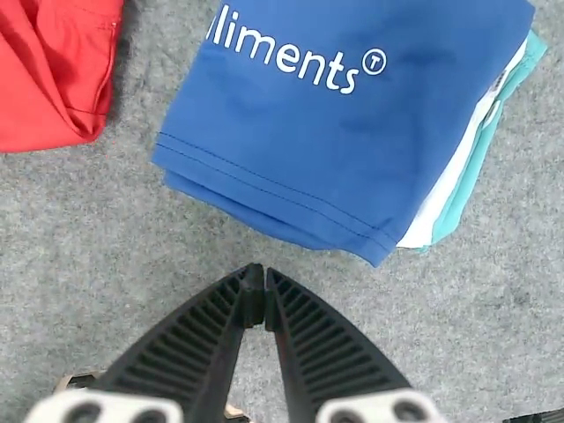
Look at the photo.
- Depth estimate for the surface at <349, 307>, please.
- 28.3 cm
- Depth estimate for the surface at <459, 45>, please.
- 19.5 cm
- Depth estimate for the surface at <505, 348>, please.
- 30.7 cm
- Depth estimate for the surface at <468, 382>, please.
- 30.7 cm
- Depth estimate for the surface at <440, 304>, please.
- 29.2 cm
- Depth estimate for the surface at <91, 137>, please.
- 22.2 cm
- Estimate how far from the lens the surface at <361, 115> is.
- 20.6 cm
